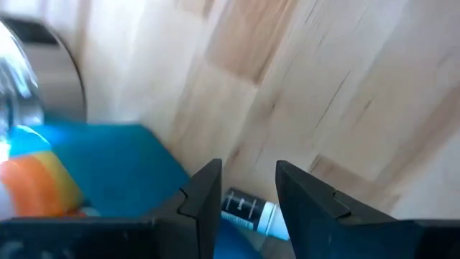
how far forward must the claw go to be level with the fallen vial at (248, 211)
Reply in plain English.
Only counting the approach direction, the fallen vial at (248, 211) is forward of the fingertip plane by 0.011 metres.

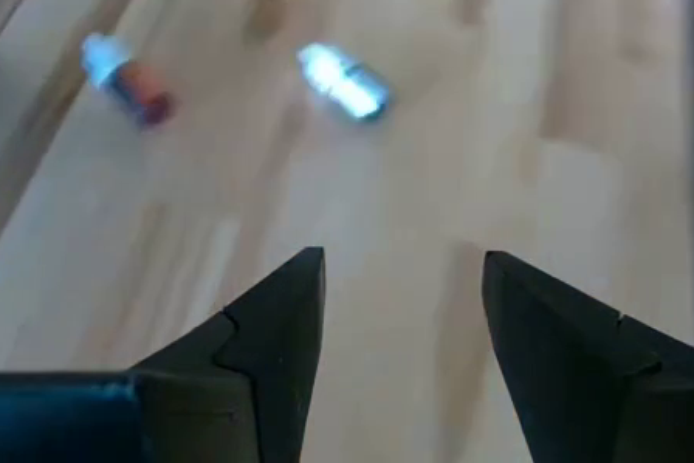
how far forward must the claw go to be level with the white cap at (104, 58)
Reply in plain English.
Only counting the approach direction, the white cap at (104, 58) is forward of the fingertip plane by 0.134 metres.

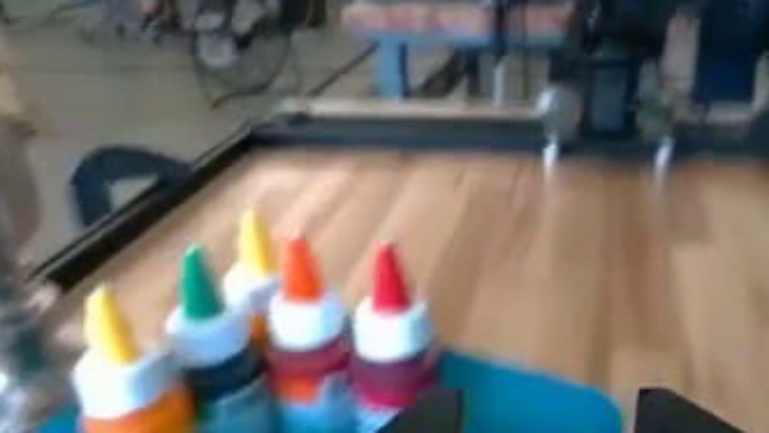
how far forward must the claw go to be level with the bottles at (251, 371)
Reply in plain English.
Only counting the approach direction, the bottles at (251, 371) is forward of the fingertip plane by 0.162 metres.

